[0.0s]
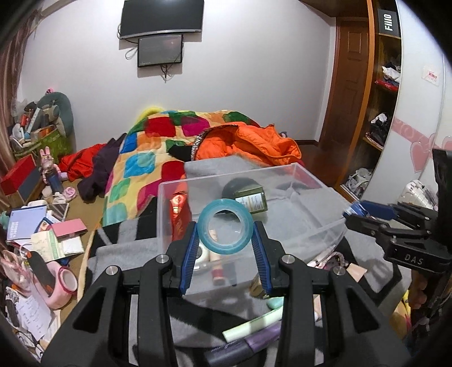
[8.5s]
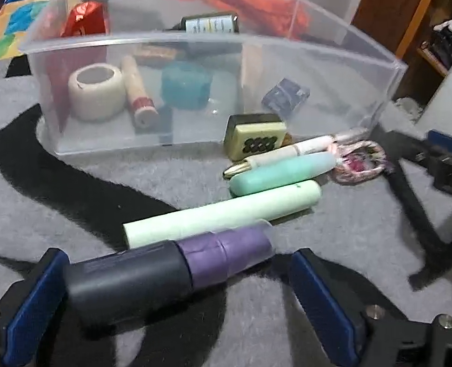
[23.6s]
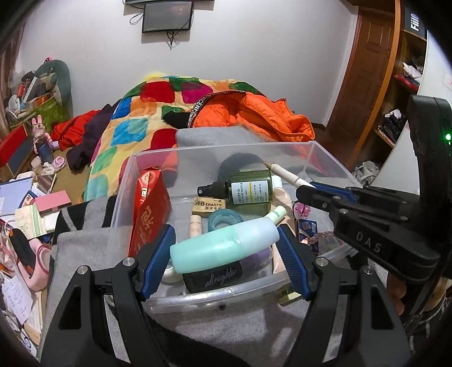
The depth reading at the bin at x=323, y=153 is 219 mm.
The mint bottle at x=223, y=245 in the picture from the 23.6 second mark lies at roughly 99 mm from the camera.
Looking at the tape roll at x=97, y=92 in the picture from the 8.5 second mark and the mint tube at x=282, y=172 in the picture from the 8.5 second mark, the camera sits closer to the tape roll.
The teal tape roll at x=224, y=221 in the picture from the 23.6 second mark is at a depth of 189 mm.
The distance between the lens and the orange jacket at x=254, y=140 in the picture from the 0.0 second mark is 531 mm.
